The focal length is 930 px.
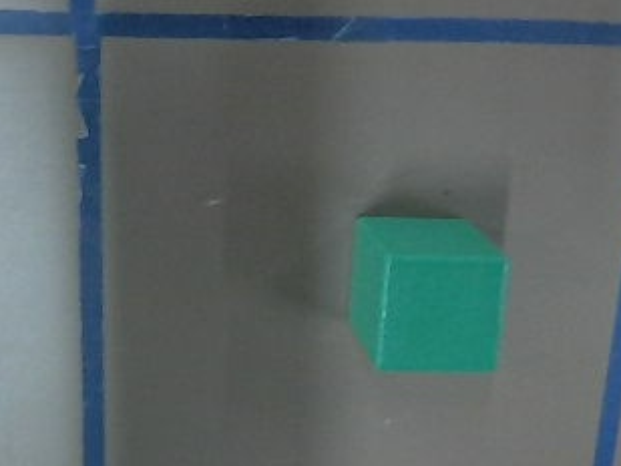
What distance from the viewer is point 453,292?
36.6 centimetres

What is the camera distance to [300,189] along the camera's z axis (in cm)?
39.4

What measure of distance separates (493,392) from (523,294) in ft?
0.161

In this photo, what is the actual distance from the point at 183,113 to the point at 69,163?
5.1 centimetres

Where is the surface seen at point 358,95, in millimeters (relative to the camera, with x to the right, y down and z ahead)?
(20, -57, 386)

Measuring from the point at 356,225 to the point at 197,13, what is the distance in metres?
0.112

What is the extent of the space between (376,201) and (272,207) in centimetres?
4.5

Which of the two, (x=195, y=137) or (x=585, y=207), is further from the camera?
(x=585, y=207)

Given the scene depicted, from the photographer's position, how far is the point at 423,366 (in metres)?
0.375

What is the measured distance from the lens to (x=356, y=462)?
1.456 ft

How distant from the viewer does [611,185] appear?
1.382 feet

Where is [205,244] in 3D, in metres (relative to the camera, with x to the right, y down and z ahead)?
(-0.044, 0.005, 0.394)

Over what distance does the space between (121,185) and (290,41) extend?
91 millimetres

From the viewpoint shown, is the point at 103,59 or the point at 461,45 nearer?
the point at 103,59

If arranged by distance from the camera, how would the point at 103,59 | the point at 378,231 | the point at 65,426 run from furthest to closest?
the point at 65,426
the point at 378,231
the point at 103,59

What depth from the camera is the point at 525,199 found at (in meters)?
0.415

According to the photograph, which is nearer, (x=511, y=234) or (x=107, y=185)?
(x=107, y=185)

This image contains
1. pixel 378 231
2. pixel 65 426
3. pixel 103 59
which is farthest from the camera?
pixel 65 426

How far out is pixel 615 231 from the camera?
0.429m

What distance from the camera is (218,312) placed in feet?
1.331

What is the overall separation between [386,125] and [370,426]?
14.1cm

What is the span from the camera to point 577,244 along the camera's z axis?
427 millimetres

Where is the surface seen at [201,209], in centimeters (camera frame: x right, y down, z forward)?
(-4.5, -1.0, 38.9)
